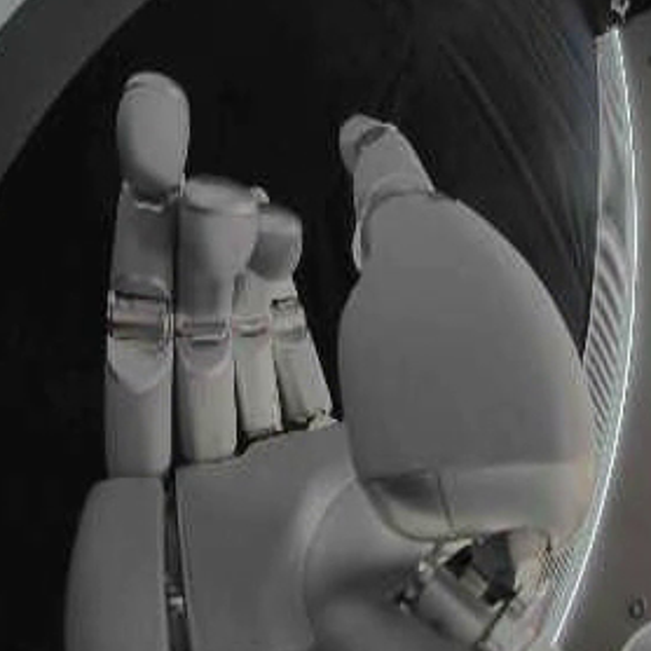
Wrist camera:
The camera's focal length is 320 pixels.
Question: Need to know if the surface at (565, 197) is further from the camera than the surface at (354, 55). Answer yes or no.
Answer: Yes

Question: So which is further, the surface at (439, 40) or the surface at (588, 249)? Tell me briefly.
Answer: It's the surface at (588, 249).

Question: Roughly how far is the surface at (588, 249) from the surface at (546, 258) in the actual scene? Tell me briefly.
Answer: Somewhere around 0.549 metres.

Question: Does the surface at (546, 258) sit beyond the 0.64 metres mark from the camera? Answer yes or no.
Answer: Yes

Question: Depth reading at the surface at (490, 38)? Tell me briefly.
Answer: Roughly 0.830 metres from the viewpoint.

